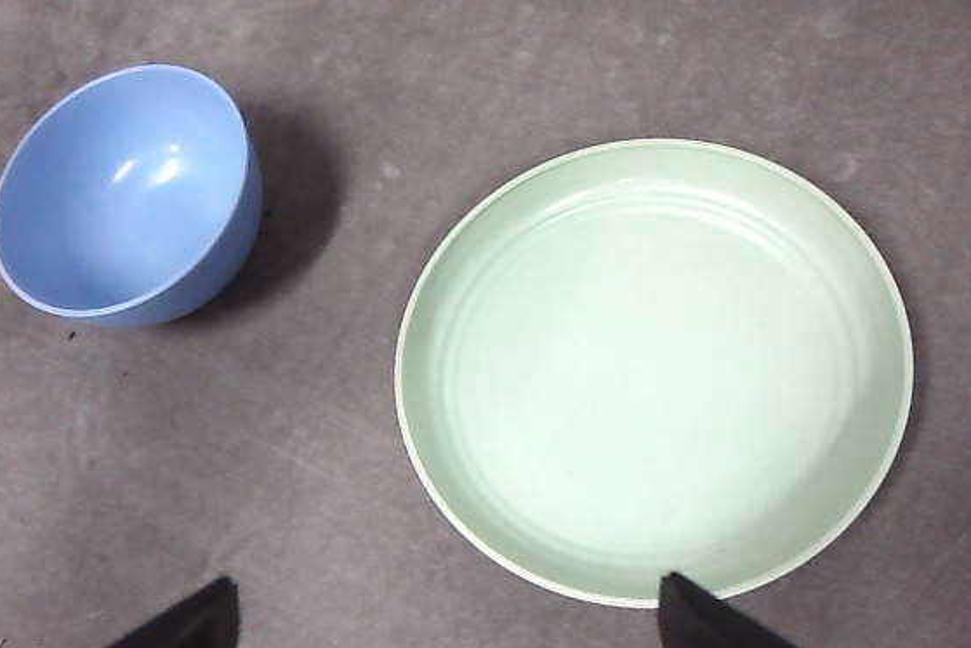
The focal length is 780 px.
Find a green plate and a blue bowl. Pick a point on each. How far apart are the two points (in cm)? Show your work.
Green plate: pixel (655, 350), depth ≈ 33.6 cm
Blue bowl: pixel (127, 207), depth ≈ 42.1 cm
Difference across the image ≈ 27.3 cm
Depth difference = 42.1 - 33.6 = 8.5 cm
Straight-line distance = √(difference across the image² + depth difference²) = √(27.3² + 8.5²) = 28.6 cm
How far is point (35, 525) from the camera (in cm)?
38.4
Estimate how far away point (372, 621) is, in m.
0.332
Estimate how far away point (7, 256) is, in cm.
37.0
